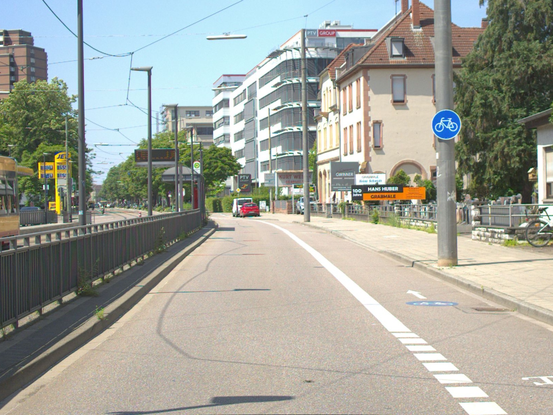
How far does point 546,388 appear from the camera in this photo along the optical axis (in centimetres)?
897

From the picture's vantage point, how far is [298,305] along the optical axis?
55.5 feet

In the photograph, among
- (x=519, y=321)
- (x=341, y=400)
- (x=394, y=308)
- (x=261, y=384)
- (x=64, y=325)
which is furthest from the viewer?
(x=394, y=308)

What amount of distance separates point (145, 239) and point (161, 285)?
468 cm

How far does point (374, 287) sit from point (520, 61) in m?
30.1

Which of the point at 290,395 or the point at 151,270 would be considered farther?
the point at 151,270

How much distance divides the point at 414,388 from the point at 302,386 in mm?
856

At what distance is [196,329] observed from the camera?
1377 cm

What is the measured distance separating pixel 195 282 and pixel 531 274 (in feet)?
20.1

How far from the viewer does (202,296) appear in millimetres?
18362

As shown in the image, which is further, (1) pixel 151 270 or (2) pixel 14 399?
(1) pixel 151 270

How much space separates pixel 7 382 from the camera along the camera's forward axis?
29.5 ft

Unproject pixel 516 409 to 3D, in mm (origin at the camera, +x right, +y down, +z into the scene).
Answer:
(1654, 1378, 8140)

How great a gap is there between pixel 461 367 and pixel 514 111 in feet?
132

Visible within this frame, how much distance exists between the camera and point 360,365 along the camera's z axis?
10.5 metres

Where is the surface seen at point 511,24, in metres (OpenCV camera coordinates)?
(10.02, -7.75, 50.32)

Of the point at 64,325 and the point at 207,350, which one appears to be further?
the point at 64,325

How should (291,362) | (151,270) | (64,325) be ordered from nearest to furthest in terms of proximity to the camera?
(291,362)
(64,325)
(151,270)

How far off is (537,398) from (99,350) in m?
4.85

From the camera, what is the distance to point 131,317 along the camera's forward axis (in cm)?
1511

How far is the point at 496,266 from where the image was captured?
79.0 ft

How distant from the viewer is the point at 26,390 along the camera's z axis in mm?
9208

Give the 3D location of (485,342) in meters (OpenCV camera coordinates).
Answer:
(2.19, 1.40, 12.35)
